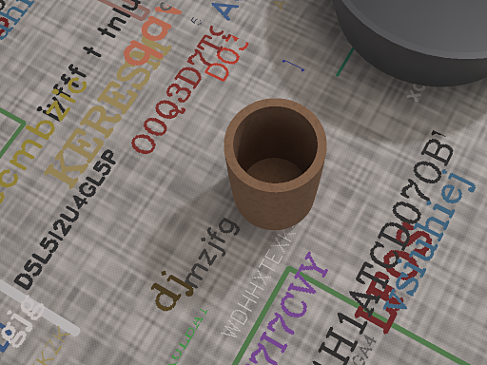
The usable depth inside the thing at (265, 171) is 0.049 m.
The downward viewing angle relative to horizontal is 69°.
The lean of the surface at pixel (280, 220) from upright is 2°.
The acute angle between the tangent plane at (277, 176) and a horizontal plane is 0°.
